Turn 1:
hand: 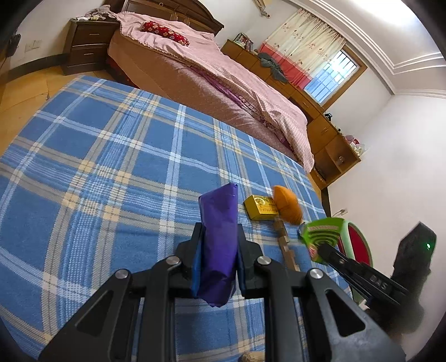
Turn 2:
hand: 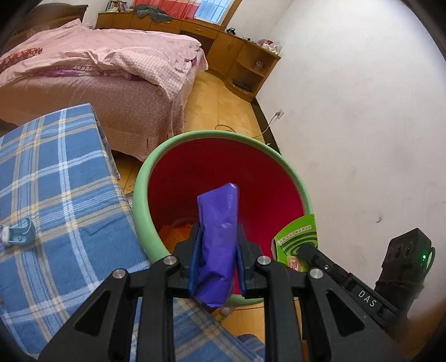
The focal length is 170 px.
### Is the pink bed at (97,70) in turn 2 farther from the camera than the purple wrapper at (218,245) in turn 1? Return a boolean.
true

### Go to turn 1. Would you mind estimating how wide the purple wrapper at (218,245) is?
19 mm

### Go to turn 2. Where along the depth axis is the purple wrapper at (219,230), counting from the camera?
93 mm

